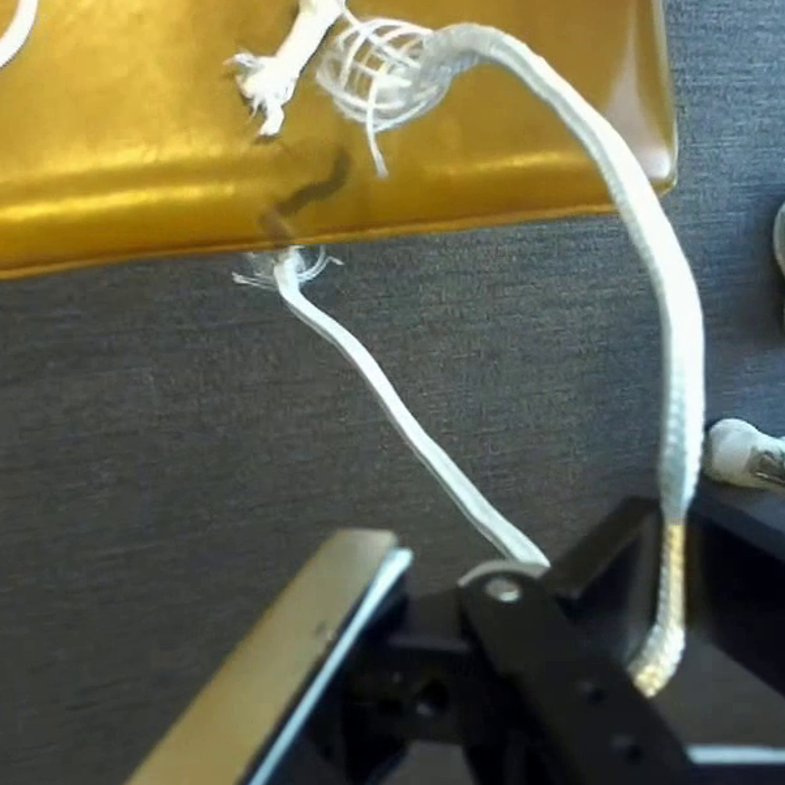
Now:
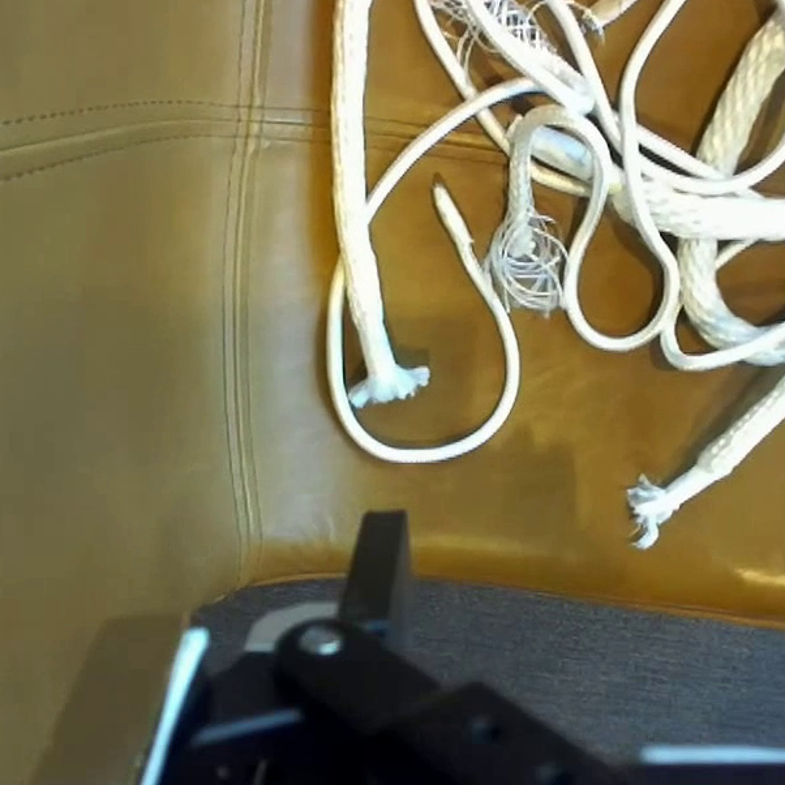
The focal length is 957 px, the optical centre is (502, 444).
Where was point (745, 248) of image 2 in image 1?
out of view
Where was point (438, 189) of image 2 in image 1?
out of view
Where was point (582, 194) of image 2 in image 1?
out of view
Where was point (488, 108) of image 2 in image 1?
out of view
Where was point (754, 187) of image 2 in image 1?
out of view
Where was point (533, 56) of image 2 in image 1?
out of view
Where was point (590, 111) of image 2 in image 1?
out of view
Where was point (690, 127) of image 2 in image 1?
out of view
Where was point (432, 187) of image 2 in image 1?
out of view
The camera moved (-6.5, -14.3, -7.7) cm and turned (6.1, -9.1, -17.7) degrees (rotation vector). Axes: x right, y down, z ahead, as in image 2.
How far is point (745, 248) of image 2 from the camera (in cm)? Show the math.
Match in image 1: out of view, so can't triangulate
Depth ≈ 44.1 cm
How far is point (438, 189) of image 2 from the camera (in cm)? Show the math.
Match in image 1: out of view, so can't triangulate
Depth ≈ 41.3 cm
